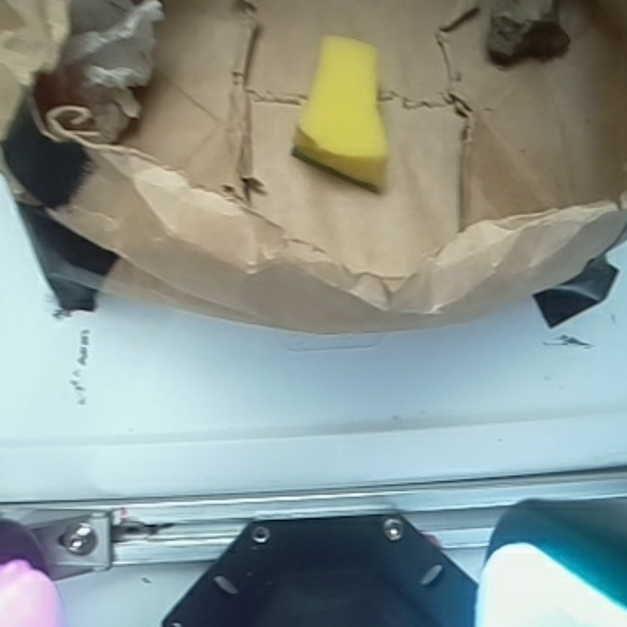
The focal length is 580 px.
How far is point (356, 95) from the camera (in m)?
0.257
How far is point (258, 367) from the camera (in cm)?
27.9
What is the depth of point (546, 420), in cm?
27.3
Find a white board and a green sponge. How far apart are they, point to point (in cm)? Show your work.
White board: at (331, 395), depth ≈ 27.7 cm
Green sponge: at (344, 110), depth ≈ 25.6 cm
Difference in the image plane ≈ 12.8 cm
Depth difference = 27.7 - 25.6 = 2.1 cm
Straight-line distance = √(difference in the image plane² + depth difference²) = √(12.8² + 2.1²) = 13.0 cm
